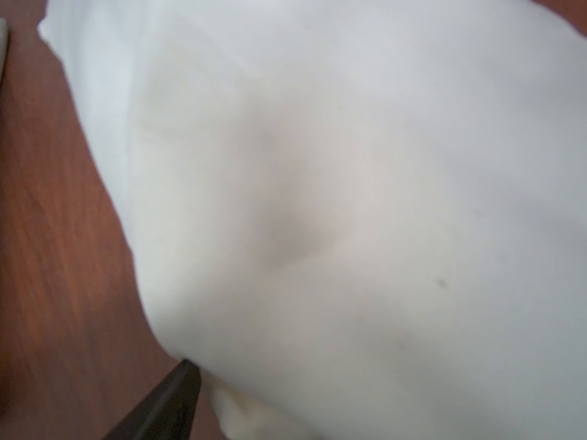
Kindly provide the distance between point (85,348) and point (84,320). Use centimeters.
Roughly 1.4 centimeters
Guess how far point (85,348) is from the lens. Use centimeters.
Roughly 13.7 centimeters
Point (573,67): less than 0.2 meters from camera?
Yep
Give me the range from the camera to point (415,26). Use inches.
Roughly 4.4 inches
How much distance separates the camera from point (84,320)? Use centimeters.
Roughly 14.1 centimeters
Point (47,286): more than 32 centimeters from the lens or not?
Nope
